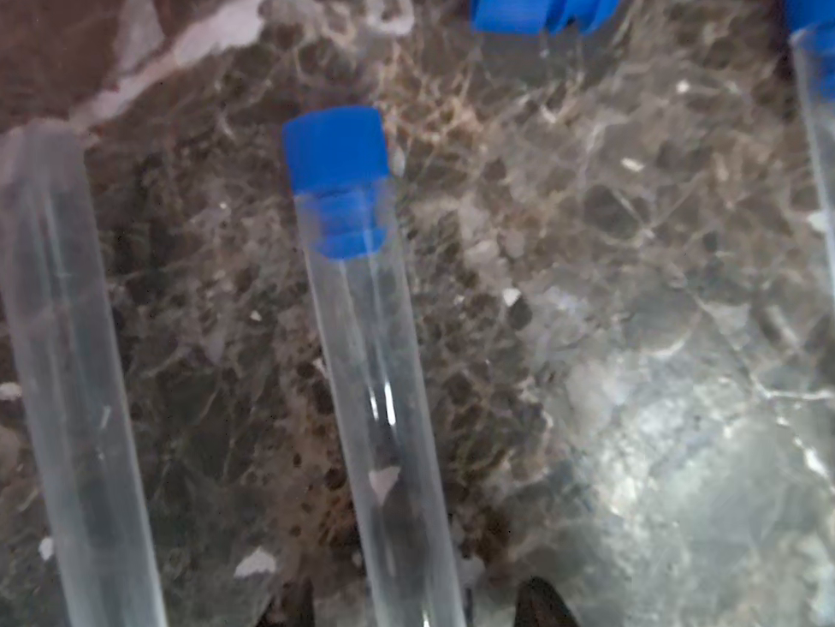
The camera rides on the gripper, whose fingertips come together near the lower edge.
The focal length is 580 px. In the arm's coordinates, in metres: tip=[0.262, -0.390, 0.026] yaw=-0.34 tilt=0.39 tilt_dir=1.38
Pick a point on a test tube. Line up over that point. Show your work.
Test tube: pixel (390, 457)
Going straight down, the gripper lands at: (409, 572)
Offset right in the picture ≈ -0.003 m
Offset up in the picture ≈ 0.020 m
Picture right, in the arm's axes = (cos(yaw), sin(yaw)) = (cos(-0.34), sin(-0.34)) = (0.943, -0.333)
Picture up, in the arm's axes = (-sin(yaw), cos(yaw)) = (0.333, 0.943)
Move = offset right × picture right + offset up × picture up = -0.003 × (0.943, -0.333) + 0.020 × (0.333, 0.943) = (0.004, 0.020) m
Target = tip + move = (0.262, -0.390) + (0.004, 0.020) = (0.266, -0.370) m
Distance to move = √(0.004² + 0.020²) = 0.02040 m
Lined up already (within 0.02 m)? 0.02040 ≥ 0.02, so no
